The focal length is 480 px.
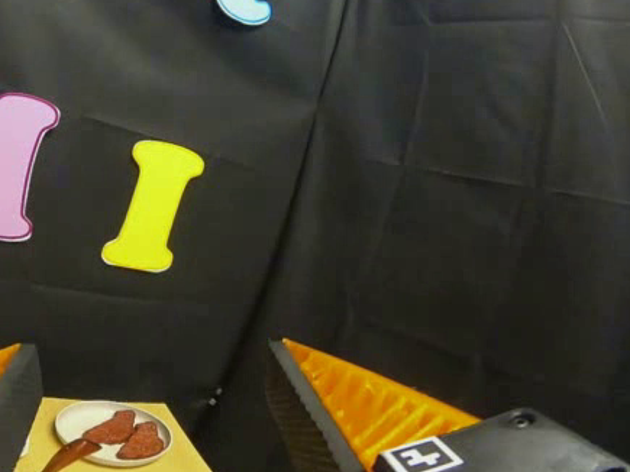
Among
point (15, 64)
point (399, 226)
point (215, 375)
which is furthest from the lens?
point (215, 375)

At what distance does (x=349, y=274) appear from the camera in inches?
39.40

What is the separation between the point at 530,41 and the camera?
82.7cm

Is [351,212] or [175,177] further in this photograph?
[351,212]

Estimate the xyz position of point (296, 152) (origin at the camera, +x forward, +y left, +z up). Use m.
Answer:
(1.084, 0.042, 0.220)

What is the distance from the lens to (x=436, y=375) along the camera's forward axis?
0.846 metres

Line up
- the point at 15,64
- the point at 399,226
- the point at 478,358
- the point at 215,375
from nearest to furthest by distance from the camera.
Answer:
the point at 15,64 < the point at 478,358 < the point at 399,226 < the point at 215,375

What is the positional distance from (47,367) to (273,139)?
2.460ft

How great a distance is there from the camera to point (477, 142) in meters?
0.887

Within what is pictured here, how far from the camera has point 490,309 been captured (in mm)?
816

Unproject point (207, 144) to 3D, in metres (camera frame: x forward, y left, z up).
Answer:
(0.927, 0.220, 0.215)

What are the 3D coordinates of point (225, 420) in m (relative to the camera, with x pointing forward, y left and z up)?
(1.087, 0.180, -0.535)

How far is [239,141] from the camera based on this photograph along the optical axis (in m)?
0.977

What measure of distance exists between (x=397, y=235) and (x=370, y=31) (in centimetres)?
57.5

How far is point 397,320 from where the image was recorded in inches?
36.13

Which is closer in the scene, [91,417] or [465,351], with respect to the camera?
[91,417]

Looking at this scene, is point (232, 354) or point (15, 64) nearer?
point (15, 64)

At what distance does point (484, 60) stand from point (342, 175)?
433 millimetres

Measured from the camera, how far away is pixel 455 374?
2.707 ft

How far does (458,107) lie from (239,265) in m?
0.613

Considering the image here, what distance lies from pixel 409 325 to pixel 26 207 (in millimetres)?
769

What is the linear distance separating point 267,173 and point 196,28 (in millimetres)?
396

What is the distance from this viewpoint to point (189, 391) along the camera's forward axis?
1056mm
